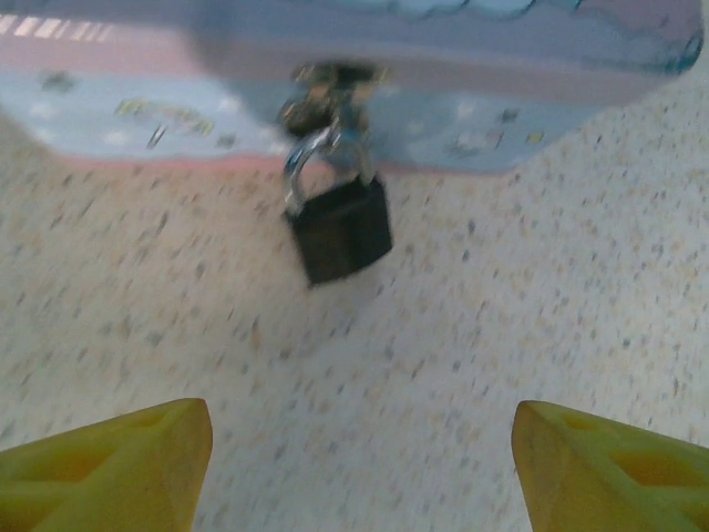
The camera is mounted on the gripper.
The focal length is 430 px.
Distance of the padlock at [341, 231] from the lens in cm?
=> 13.0 cm
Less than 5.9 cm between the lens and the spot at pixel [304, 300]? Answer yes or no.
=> No
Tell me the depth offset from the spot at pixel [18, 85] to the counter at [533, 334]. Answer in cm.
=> 7.1 cm
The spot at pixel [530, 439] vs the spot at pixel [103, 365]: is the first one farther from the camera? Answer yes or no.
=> No
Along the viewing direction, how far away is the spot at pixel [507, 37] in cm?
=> 9.1 cm
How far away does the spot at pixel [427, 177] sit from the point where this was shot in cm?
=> 16.5 cm
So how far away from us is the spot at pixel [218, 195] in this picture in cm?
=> 14.7 cm
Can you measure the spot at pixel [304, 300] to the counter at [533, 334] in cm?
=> 8.8 cm
